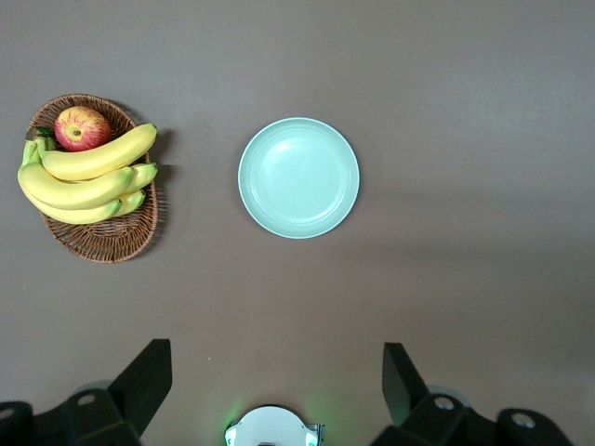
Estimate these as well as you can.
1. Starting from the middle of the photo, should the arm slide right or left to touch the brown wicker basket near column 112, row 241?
Left.
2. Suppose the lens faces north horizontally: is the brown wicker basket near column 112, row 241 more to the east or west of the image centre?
West.
